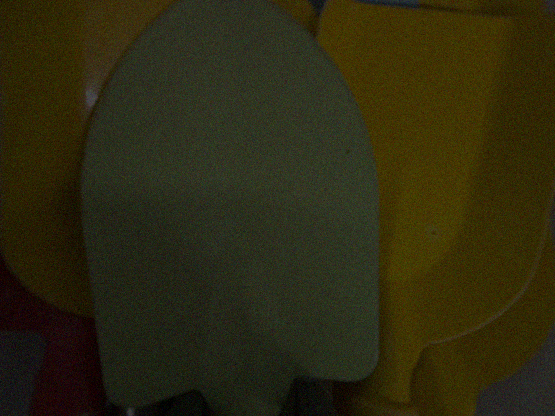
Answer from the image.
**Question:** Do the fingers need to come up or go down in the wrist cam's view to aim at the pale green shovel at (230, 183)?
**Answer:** up

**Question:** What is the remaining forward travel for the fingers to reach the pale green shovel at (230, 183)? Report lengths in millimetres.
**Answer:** 10 mm

